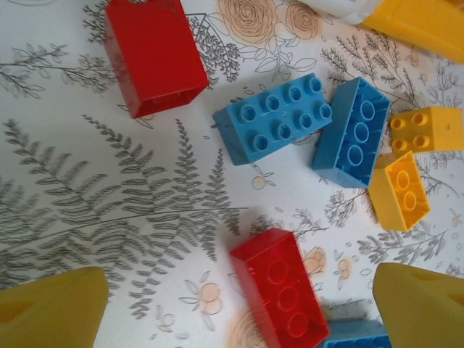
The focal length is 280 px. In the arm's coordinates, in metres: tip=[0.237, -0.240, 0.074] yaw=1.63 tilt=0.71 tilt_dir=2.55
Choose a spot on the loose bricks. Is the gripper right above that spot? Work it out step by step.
Loose bricks: at (274, 117)
Spot straight below the gripper: (186, 250)
Gap right in the picture ≈ 0.041 m
Gap up in the picture ≈ 0.070 m
Picture right, in the arm's axes = (cos(yaw), sin(yaw)) = (cos(1.63), sin(1.63)) = (-0.059, 0.998)
Picture up, in the arm's axes = (-sin(yaw), cos(yaw)) = (-0.998, -0.059)
Move = gap right × picture right + gap up × picture up = 0.041 × (-0.059, 0.998) + 0.070 × (-0.998, -0.059) = (-0.072, 0.037) m
Goal = tip + move = (0.237, -0.240) + (-0.072, 0.037) = (0.165, -0.203) m
Length of the move = √((-0.072)² + 0.037²) = 0.081 m
Lined up (within 0.02 m)? 0.081 ≥ 0.02, so no
